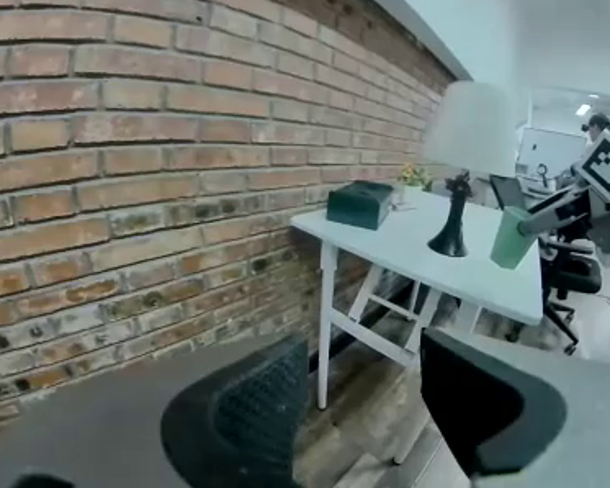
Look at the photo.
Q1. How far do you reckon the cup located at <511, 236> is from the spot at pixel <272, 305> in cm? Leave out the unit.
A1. 68.9

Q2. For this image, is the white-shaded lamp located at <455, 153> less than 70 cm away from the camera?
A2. Yep.

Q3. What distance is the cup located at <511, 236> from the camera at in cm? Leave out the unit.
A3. 29.9

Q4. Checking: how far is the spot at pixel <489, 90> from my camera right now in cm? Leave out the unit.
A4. 31.2

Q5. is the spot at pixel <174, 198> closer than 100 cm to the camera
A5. Yep.

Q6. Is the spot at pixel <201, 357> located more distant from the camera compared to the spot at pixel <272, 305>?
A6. Nope.

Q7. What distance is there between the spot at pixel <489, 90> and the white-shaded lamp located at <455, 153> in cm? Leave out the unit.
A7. 14.0

